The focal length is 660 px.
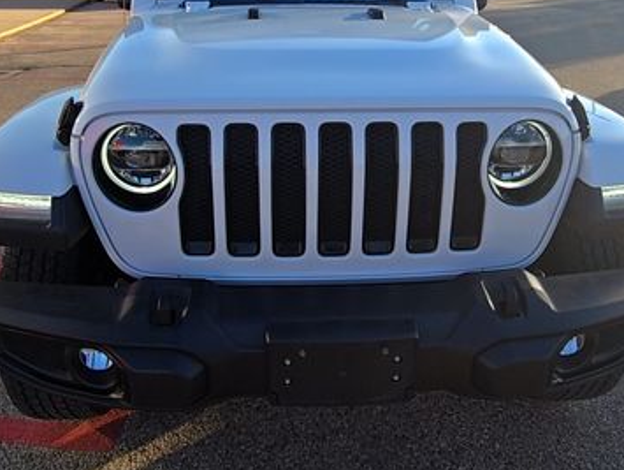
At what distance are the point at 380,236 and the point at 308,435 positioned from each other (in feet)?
3.09

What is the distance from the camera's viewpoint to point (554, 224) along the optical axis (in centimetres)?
203

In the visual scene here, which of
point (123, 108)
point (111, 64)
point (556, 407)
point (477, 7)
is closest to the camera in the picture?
point (123, 108)

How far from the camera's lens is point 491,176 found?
1.93m

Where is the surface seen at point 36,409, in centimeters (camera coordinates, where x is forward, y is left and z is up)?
(228, 93, -58)

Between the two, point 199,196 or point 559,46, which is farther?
point 559,46

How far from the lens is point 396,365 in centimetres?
182

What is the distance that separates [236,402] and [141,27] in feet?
5.04

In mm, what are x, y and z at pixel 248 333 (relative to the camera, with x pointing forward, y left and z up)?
(1774, 166, -255)

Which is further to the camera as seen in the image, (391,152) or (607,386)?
(607,386)

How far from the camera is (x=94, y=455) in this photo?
94.1 inches

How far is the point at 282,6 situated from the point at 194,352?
68.4 inches

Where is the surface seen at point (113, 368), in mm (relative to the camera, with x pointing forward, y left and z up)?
(1853, 544, -362)

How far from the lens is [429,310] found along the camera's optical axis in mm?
1835

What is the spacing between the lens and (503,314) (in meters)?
1.84

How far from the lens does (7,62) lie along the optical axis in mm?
9855

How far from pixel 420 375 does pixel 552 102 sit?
2.79 ft

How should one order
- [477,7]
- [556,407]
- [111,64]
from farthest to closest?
[477,7] → [556,407] → [111,64]

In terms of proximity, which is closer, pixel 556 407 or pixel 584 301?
pixel 584 301

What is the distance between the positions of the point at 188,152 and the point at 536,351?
109cm

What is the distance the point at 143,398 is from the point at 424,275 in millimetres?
873

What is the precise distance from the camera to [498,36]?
246 cm

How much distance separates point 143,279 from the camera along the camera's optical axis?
1.92 m
